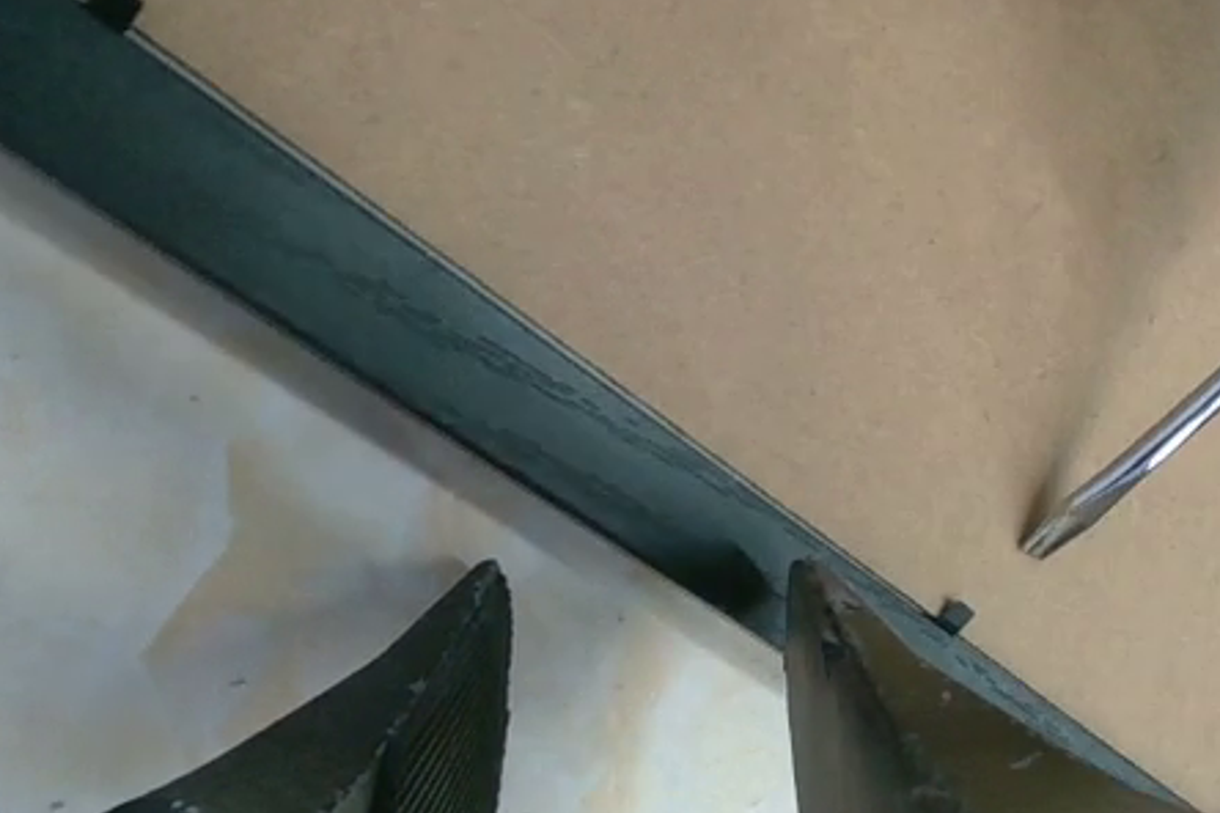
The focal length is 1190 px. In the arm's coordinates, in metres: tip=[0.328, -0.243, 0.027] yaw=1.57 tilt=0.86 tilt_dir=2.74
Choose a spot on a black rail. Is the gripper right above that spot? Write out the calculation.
Black rail: at (289, 251)
Spot straight below the gripper: (615, 576)
Gap right in the image ≈ -0.042 m
Gap up in the image ≈ 0.041 m
Image right, in the arm's axes = (cos(yaw), sin(yaw)) = (cos(1.57), sin(1.57)) = (0.001, 1.000)
Image up, in the arm's axes = (-sin(yaw), cos(yaw)) = (-1.000, 0.001)
Move = gap right · image right + gap up · image up = -0.042 · (0.001, 1.000) + 0.041 · (-1.000, 0.001) = (-0.041, -0.042) m
Goal = tip + move = (0.328, -0.243) + (-0.041, -0.042) = (0.287, -0.285) m
Distance to move = √((-0.041)² + (-0.042)²) = 0.059 m
Lined up (within 0.02 m)? 0.059 ≥ 0.02, so no
